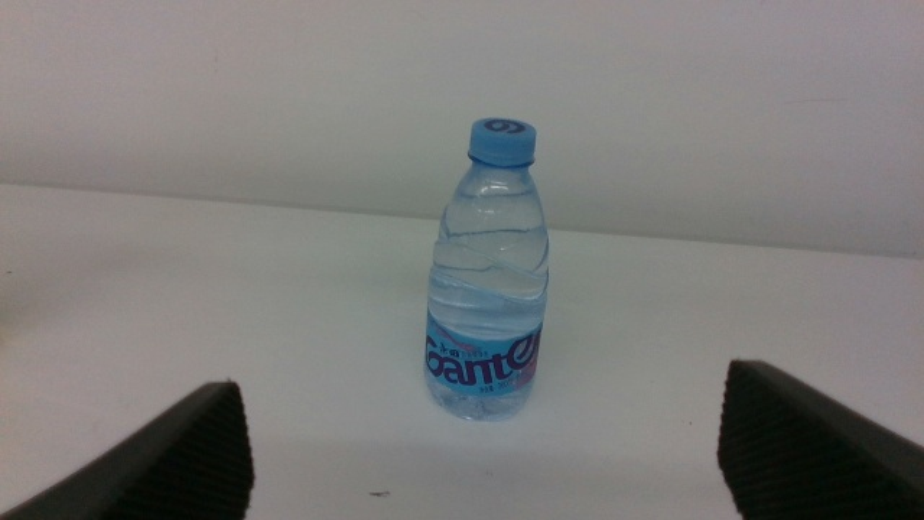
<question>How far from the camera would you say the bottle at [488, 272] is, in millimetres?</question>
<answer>329</answer>
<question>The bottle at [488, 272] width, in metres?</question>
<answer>0.060</answer>
